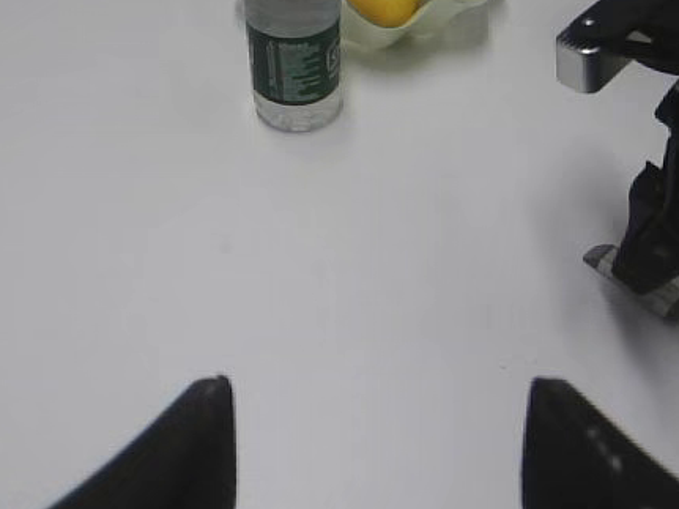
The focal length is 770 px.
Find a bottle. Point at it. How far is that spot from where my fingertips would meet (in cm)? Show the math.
Where the fingertips would meet: at (375, 431), depth ≈ 12.0 cm
Bottle: at (292, 2), depth ≈ 44.0 cm
Ahead = object depth - fingertip depth = 44.0 - 12.0 = 32.0 cm
Right of the fingertips ≈ -4.1 cm
Down from the fingertips ≈ -15.9 cm
Total distance = √(ahead² + right² + down²) = √(32.0² + (-4.1)² + (-15.9)²) = 36.0 cm
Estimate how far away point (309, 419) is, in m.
0.37
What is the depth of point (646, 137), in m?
0.52
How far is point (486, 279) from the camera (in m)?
0.43
